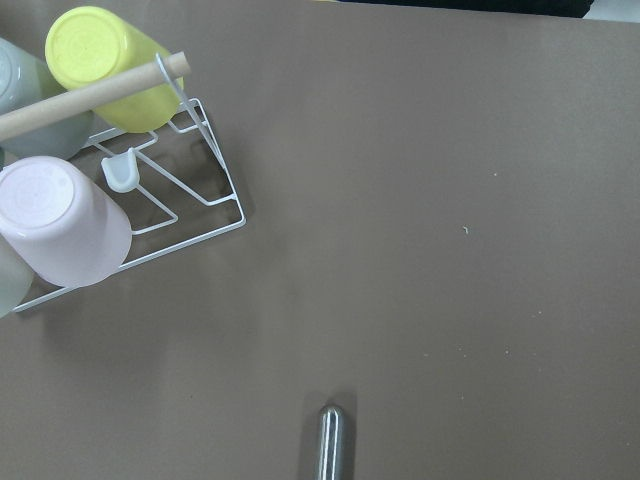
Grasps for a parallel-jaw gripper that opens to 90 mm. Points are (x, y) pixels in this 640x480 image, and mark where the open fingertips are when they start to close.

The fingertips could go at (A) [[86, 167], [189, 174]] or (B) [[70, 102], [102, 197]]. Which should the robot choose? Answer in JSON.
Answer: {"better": "A", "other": "slips"}

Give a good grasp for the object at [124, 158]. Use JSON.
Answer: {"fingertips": [[135, 137], [174, 214]]}

